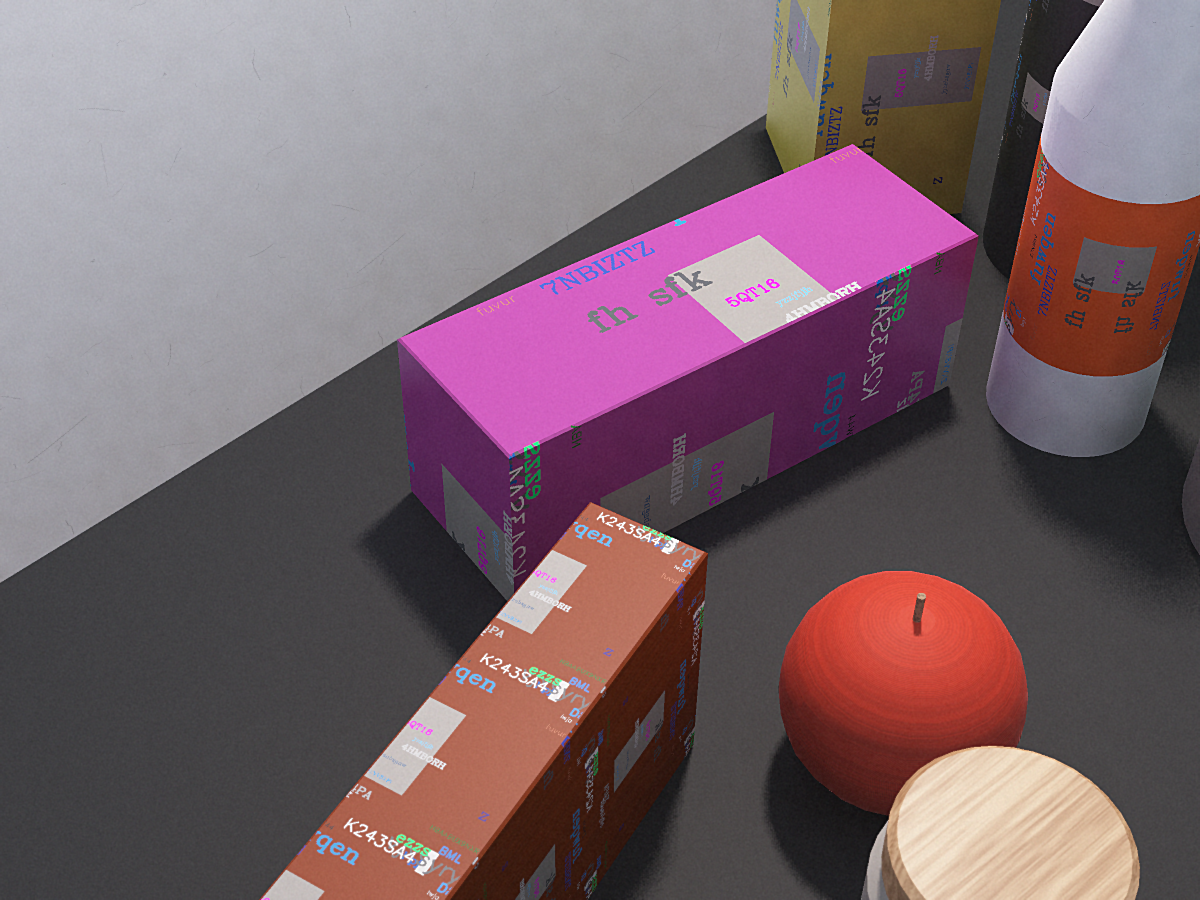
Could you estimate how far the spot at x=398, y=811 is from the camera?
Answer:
43.7 centimeters
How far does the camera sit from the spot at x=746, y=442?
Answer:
62.4 centimeters
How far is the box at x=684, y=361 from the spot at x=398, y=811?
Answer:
20.3 centimeters
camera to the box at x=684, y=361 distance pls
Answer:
58.3 centimeters
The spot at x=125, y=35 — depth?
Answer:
98.3 centimeters
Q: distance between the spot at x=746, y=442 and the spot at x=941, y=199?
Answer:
19.1 centimeters
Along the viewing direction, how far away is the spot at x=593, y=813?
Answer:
49.6 centimeters
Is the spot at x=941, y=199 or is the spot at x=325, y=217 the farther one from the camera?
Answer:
the spot at x=325, y=217
